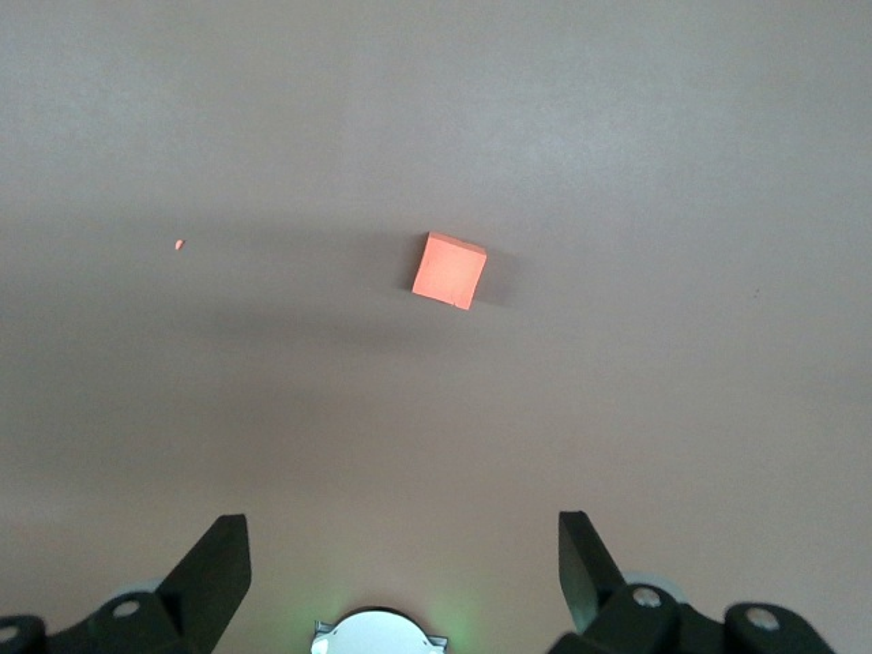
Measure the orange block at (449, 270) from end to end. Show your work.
Actual size ≈ 6.3 cm
Endpoints: (439, 300), (459, 242)
Size in pixels = √((459 − 439)² + (300 − 242)²) = 61 px
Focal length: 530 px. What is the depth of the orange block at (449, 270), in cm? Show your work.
Distance = focal length × actual size ÷ size in pixels = 530 × 6.3 ÷ 61 = 54.7 cm
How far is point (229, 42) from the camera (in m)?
0.543
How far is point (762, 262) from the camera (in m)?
0.582
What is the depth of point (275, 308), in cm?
62.3
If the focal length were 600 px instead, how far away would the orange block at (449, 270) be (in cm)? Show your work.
Distance = focal length × actual size ÷ size in pixels = 600 × 6.3 ÷ 61 = 62.0 cm
